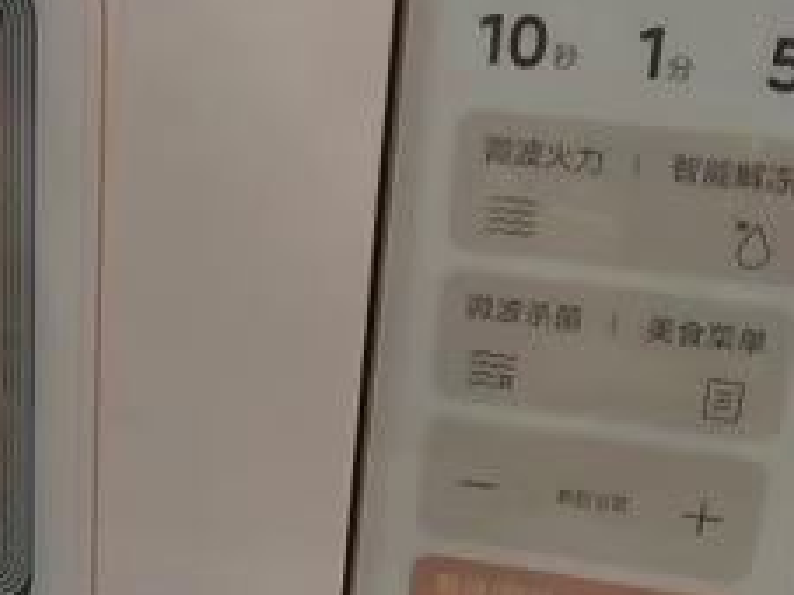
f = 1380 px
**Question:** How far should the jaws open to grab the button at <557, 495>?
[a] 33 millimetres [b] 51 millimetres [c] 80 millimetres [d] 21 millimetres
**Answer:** d

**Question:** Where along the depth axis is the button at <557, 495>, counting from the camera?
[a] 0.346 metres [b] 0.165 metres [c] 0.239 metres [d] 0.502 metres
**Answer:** c

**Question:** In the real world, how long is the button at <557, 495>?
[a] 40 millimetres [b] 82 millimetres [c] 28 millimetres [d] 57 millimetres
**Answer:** d

